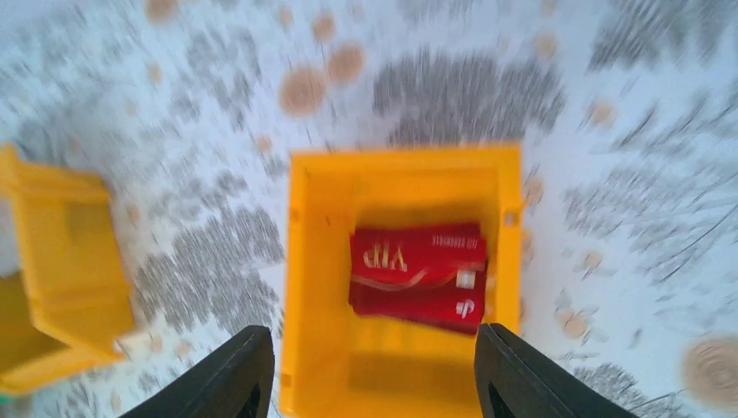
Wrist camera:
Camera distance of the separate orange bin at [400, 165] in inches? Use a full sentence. In this image, the depth of the separate orange bin at [400, 165] is roughly 7.4 inches.
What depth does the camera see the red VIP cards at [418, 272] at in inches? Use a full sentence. The depth of the red VIP cards at [418, 272] is 9.4 inches.
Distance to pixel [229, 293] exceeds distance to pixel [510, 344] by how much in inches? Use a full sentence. The depth of pixel [229, 293] minus the depth of pixel [510, 344] comes out to 8.8 inches.
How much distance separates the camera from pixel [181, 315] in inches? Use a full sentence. The camera sees pixel [181, 315] at a depth of 12.4 inches.
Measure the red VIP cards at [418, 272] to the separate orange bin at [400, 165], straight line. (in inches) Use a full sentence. From the red VIP cards at [418, 272] to the separate orange bin at [400, 165] it is 3.1 inches.
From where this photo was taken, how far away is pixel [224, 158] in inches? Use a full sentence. The distance between the camera and pixel [224, 158] comes out to 12.3 inches.
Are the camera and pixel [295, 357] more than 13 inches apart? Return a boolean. false
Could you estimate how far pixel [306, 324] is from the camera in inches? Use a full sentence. From the viewpoint of this photo, pixel [306, 324] is 8.1 inches away.
